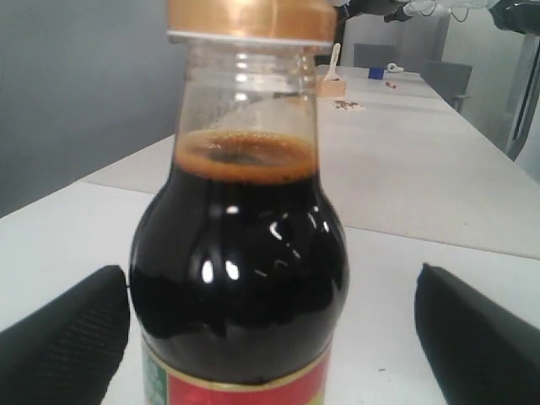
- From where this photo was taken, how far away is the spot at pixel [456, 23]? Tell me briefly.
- The spot at pixel [456, 23] sits 3029 mm from the camera.
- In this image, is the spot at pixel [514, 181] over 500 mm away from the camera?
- yep
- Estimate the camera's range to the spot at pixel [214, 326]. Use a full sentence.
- The camera is separated from the spot at pixel [214, 326] by 103 mm.
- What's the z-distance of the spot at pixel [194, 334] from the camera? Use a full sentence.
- The spot at pixel [194, 334] has a depth from the camera of 105 mm.
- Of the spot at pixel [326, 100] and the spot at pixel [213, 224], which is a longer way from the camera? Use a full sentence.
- For the spot at pixel [326, 100] versus the spot at pixel [213, 224], the deeper object is the spot at pixel [326, 100].
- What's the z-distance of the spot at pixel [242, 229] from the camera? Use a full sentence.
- The camera is separated from the spot at pixel [242, 229] by 102 mm.
